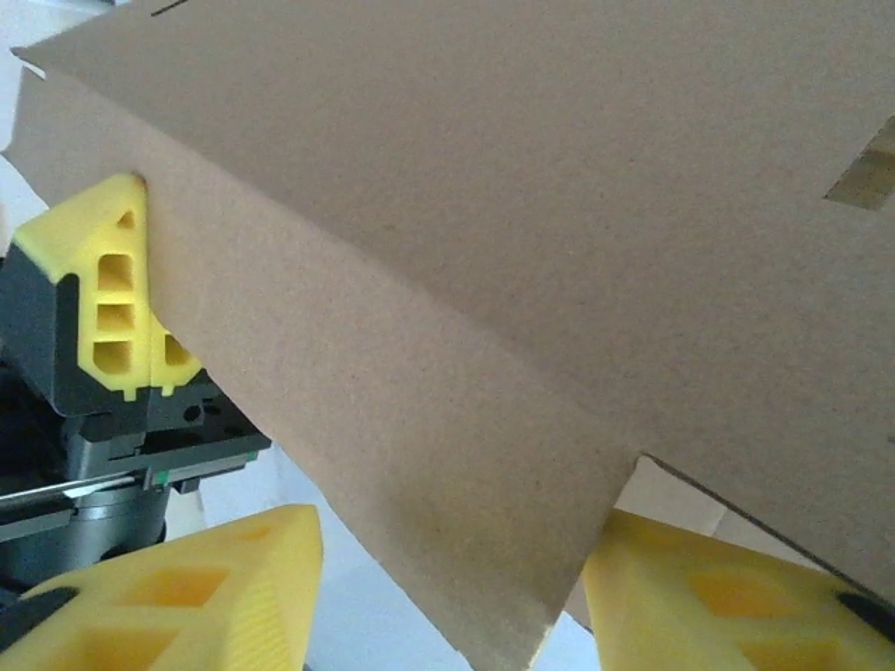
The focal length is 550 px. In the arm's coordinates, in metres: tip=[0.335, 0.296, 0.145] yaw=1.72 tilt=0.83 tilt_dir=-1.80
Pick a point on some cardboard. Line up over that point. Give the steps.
Cardboard: pixel (498, 250)
Spot straight below the gripper: (452, 531)
Error right in the picture ≈ 0.002 m
Error up in the picture ≈ 0.047 m
Picture right, in the arm's axes = (cos(yaw), sin(yaw)) = (cos(1.72), sin(1.72)) = (-0.149, 0.989)
Picture up, in the arm's axes = (-sin(yaw), cos(yaw)) = (-0.989, -0.149)
Move = error right * picture right + error up * picture up = 0.002 * (-0.149, 0.989) + 0.047 * (-0.989, -0.149) = (-0.047, -0.005) m
Goal = tip + move = (0.335, 0.296) + (-0.047, -0.005) = (0.288, 0.291) m
Length of the move = sqrt((-0.047)^2 + (-0.005)^2) = 0.047 m
Already lined up (within 0.02 m)? 0.047 >= 0.02, so no
